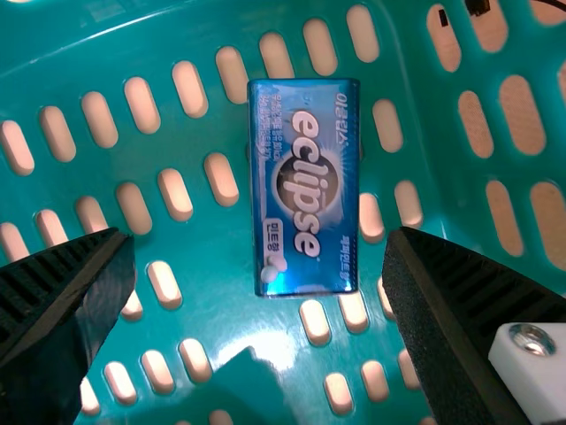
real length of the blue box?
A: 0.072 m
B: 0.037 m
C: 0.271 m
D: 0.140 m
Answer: A
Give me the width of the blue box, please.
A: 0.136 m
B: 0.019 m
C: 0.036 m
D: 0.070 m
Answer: C
